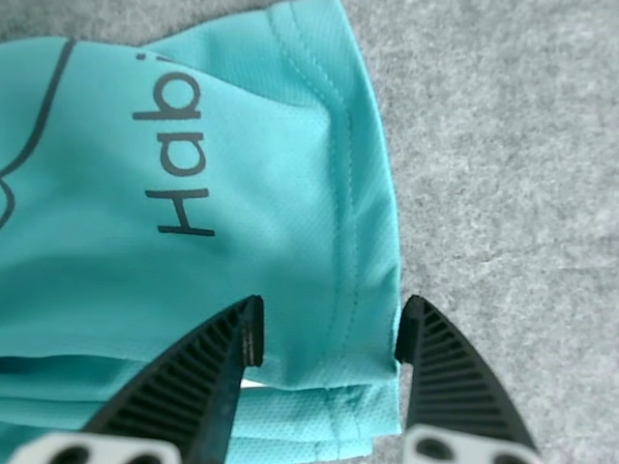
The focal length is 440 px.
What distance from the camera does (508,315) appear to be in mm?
145

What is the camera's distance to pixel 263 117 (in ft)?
0.443

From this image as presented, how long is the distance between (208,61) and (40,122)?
0.180 ft

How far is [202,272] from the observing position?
0.445 ft

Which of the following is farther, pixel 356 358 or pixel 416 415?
pixel 356 358

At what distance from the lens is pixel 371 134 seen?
13.6 cm

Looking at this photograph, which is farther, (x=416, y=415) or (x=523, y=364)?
(x=523, y=364)

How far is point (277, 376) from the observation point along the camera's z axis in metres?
0.133

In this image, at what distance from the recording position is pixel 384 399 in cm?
13.2

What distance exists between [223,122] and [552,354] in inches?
5.13

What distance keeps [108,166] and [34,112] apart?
2.8 centimetres

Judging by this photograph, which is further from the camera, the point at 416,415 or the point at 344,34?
the point at 344,34

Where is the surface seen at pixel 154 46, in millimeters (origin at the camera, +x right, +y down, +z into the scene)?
(-49, -59, 145)

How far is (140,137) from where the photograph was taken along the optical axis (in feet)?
0.440

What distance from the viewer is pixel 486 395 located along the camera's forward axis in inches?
3.39

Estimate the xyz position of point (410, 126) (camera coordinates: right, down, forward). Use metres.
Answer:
(0.035, -0.033, 0.144)

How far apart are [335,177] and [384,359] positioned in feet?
0.185

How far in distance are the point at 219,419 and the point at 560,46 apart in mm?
147

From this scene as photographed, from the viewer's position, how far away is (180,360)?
0.098 meters

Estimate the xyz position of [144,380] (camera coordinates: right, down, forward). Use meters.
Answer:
(-0.032, 0.031, 0.089)

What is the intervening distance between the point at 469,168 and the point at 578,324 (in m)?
0.062
